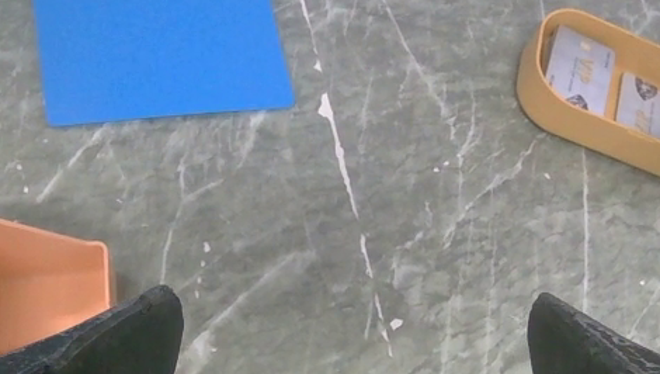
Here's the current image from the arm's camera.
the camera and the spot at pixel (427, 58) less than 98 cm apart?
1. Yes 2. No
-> 1. Yes
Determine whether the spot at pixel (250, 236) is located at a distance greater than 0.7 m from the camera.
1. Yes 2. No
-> 2. No
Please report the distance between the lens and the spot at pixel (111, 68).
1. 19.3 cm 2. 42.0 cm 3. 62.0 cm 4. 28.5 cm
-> 2. 42.0 cm
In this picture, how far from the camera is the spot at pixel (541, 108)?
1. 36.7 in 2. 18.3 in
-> 2. 18.3 in
